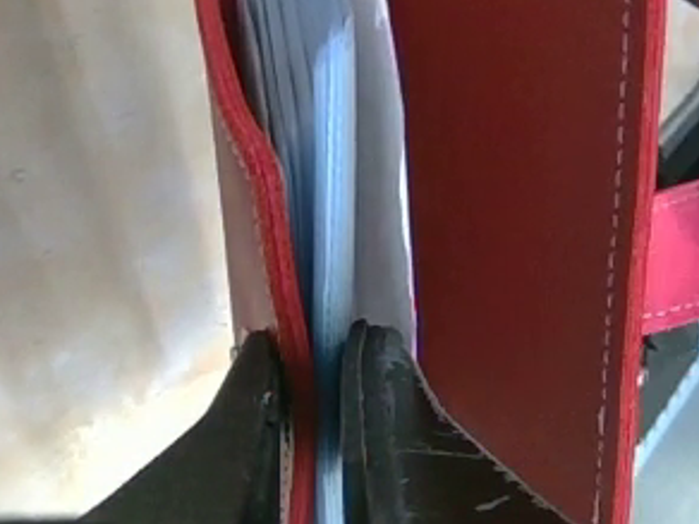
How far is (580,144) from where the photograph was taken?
0.457ft

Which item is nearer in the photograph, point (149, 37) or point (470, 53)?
point (470, 53)

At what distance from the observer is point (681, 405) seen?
1.537ft

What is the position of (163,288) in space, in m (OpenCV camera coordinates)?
(-0.042, 0.006, 0.233)

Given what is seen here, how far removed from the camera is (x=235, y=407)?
0.115m

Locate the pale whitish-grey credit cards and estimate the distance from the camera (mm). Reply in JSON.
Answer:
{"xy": [317, 99], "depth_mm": 125}

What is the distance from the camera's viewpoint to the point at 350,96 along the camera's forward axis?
12.6cm

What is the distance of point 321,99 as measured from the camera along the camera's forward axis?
0.408 ft

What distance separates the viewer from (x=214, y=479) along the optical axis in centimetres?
9.3

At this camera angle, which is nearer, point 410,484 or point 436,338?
point 410,484

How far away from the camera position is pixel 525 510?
0.288ft

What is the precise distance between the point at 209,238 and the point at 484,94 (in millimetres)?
108

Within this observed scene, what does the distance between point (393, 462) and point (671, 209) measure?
8.2 cm

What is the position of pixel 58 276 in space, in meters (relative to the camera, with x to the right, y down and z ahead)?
(-0.060, 0.003, 0.211)

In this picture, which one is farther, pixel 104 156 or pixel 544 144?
pixel 104 156

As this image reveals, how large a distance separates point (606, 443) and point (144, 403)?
0.391 feet

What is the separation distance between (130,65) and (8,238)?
0.044 m

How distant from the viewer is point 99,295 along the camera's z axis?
21.9 centimetres
